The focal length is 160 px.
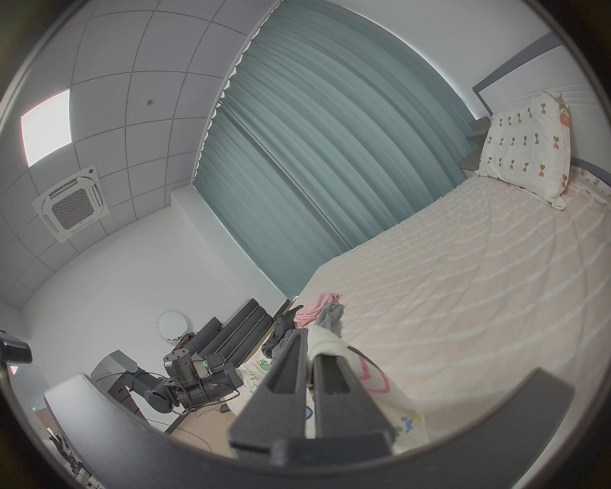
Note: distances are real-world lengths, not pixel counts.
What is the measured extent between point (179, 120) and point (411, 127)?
252.9cm

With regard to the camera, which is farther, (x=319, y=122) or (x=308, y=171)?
(x=308, y=171)

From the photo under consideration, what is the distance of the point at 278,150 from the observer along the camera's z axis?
1.617 m

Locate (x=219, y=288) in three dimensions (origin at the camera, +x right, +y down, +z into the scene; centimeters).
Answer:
(-147.5, 75.5, 257.7)

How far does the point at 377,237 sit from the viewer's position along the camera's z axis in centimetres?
124.7

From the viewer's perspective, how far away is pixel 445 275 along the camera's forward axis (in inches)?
17.68

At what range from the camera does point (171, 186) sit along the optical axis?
226.0 centimetres

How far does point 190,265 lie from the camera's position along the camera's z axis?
95.53 inches

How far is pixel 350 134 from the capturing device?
124.2 centimetres

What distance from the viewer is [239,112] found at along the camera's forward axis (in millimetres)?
1556

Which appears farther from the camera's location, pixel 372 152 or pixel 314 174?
pixel 314 174

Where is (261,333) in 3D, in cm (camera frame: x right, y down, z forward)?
(-68.6, 139.2, 235.2)

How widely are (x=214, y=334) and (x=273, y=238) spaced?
5.280 feet

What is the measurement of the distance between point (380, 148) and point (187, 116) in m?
2.289

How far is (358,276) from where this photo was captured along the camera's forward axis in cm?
96.3

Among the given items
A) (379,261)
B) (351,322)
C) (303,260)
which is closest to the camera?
(351,322)

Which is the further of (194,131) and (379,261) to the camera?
(194,131)

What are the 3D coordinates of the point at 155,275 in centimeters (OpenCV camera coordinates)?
(-235.1, 47.5, 199.4)

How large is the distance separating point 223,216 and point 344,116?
2345 millimetres

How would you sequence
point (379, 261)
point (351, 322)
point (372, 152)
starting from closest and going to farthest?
point (351, 322) < point (379, 261) < point (372, 152)

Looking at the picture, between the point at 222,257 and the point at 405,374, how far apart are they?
2.740m

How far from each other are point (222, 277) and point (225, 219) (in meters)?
1.015

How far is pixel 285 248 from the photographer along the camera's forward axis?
2311mm
